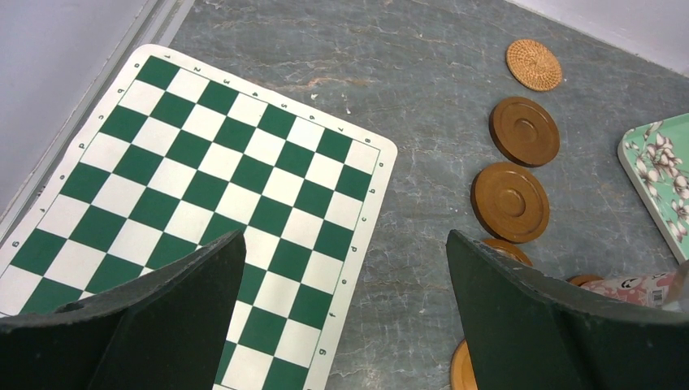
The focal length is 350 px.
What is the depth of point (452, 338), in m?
0.386
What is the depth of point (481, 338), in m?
0.112
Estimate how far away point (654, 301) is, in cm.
32.9
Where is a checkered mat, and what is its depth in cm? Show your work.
Location: (203, 187)
Endpoints: (55, 170), (358, 275)
Size in pixels = √((358 − 55)² + (275 − 170)²) = 321 px
Actual size ≈ 32.5 cm
Depth = focal length × actual size ÷ size in pixels = 350 × 32.5 ÷ 321 = 35.4 cm
